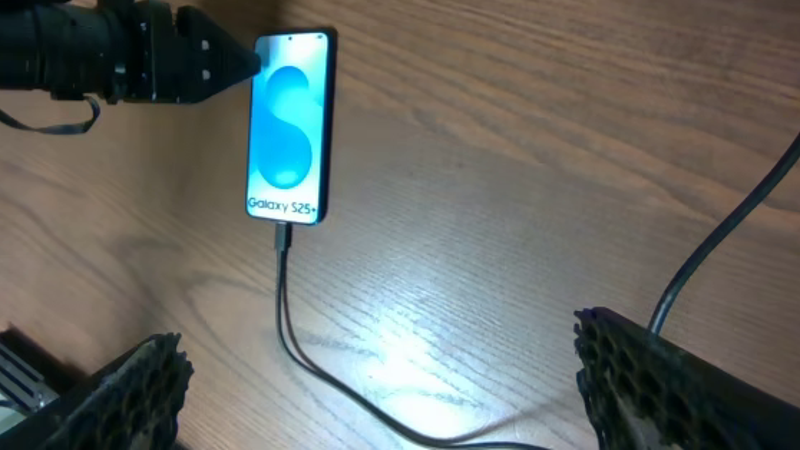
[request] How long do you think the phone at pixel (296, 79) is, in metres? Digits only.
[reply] 0.155
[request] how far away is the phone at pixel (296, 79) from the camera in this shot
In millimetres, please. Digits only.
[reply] 378
